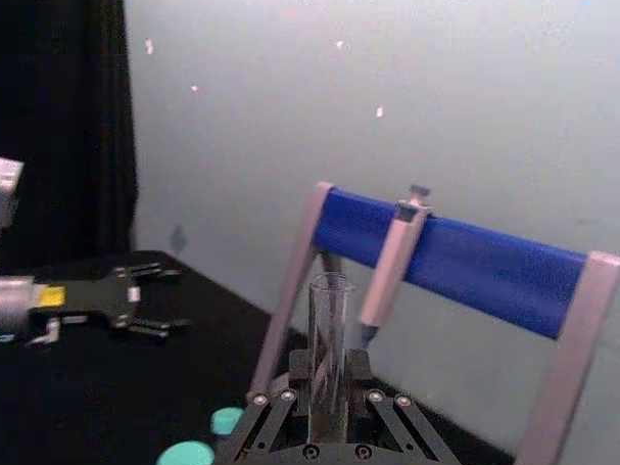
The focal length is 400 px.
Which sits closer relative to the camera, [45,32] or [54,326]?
[54,326]

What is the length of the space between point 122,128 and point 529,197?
0.874 m

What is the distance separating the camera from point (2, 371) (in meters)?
0.475

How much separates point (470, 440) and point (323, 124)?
1.476 ft

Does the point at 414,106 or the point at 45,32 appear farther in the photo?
the point at 45,32

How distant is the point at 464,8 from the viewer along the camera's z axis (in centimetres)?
43.1

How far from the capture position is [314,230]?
45.2cm

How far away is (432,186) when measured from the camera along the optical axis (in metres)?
0.483

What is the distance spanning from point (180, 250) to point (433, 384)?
0.610 m

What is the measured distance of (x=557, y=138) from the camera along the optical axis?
390 mm

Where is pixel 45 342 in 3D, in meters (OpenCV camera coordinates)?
(-0.246, 0.103, 0.371)

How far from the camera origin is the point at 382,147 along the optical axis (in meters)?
0.522

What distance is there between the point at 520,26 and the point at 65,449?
1.989ft

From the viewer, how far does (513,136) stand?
416 mm

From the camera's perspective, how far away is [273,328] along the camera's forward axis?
0.468 metres

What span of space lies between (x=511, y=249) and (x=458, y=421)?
28.0 cm

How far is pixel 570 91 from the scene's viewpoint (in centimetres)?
37.7

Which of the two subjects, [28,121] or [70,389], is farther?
[28,121]

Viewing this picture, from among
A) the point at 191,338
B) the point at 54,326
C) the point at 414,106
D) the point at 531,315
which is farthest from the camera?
the point at 191,338

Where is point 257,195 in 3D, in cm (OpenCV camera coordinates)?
(-9.0, -6.4, 70.0)

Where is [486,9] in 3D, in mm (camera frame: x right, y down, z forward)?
(184, -232, 417)

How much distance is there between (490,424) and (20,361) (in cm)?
57.7

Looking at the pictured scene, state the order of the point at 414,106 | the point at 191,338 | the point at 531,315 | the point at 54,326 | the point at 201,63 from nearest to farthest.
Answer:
the point at 531,315, the point at 54,326, the point at 414,106, the point at 191,338, the point at 201,63
